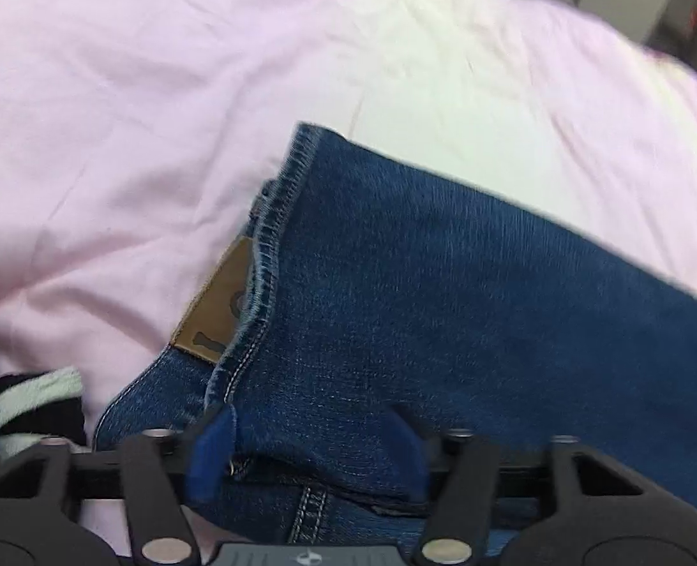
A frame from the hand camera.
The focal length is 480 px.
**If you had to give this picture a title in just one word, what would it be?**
Denim

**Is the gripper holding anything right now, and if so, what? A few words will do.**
Nothing, its jaws are open

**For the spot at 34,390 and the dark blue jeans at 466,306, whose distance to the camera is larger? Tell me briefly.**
The dark blue jeans are further away.

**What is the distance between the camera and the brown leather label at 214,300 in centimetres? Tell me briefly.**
22.7 cm.

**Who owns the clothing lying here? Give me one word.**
Unknown

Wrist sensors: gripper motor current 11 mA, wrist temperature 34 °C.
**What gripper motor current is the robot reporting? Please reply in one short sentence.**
The gripper motor current is 11 mA.

